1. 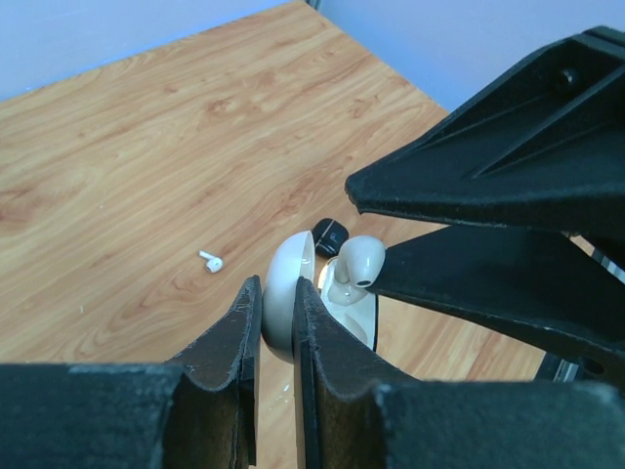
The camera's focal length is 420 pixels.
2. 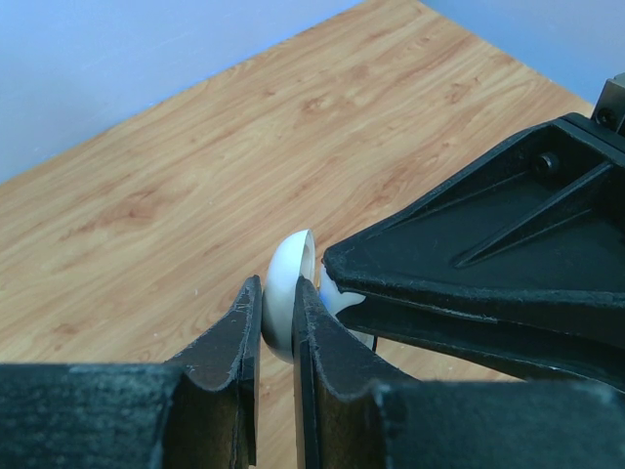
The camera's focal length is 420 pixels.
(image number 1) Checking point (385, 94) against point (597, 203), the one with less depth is point (597, 203).
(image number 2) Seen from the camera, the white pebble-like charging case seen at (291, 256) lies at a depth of 0.151 m.
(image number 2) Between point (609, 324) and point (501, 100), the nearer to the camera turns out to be point (609, 324).
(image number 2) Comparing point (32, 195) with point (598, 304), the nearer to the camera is point (598, 304).
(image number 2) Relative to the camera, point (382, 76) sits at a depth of 0.707 m.
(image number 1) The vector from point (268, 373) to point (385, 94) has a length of 0.541 m.
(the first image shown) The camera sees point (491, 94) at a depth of 0.133 m.
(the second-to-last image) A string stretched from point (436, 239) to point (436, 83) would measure 0.736 m.
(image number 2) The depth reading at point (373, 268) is 0.119 m.
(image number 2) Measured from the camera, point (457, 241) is 0.122 m away.
